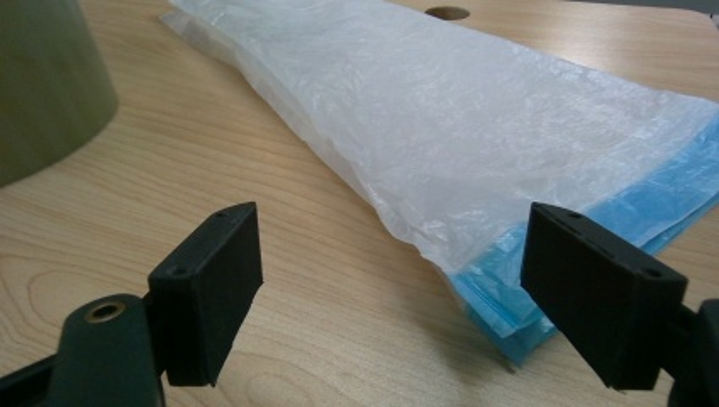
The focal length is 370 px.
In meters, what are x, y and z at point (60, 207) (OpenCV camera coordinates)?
(-0.163, 0.003, 0.200)

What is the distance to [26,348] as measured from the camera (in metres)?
0.141

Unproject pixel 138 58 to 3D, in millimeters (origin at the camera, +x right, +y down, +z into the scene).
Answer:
(-205, -134, 341)

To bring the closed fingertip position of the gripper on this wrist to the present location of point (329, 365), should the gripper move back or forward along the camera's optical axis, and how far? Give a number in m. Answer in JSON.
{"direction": "forward", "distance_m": 0.022}

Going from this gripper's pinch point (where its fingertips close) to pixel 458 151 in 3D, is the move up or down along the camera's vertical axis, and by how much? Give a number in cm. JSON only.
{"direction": "up", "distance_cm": 3.7}

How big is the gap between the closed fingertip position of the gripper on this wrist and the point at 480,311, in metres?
0.046

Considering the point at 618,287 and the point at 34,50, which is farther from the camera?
the point at 34,50

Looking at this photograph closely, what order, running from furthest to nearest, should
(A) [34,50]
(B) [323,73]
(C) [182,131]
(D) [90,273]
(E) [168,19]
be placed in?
(E) [168,19] → (B) [323,73] → (C) [182,131] → (A) [34,50] → (D) [90,273]

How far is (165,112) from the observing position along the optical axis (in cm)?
27.0

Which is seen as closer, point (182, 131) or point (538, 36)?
point (182, 131)

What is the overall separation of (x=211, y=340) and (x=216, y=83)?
276 mm

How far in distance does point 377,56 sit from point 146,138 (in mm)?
191

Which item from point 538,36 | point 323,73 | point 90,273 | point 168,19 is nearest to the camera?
point 90,273

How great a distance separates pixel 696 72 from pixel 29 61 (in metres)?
0.454

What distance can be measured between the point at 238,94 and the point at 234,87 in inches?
0.49

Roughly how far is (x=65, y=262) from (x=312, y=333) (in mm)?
126

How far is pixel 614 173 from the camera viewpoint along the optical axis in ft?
0.644

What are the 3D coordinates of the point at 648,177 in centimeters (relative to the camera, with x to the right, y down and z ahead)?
(15.3, -1.4, 19.3)

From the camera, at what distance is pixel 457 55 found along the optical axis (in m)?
0.308

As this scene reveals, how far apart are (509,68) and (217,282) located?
28.9cm

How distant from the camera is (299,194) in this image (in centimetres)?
20.2

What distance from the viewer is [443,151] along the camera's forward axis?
0.220 m

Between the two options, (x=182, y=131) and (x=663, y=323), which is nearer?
(x=663, y=323)

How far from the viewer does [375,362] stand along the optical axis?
0.441 ft

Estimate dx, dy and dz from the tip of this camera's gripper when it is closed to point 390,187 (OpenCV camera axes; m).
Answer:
(0.008, -0.015, 0.081)

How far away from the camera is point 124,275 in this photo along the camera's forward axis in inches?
6.54

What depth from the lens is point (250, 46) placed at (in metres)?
0.304
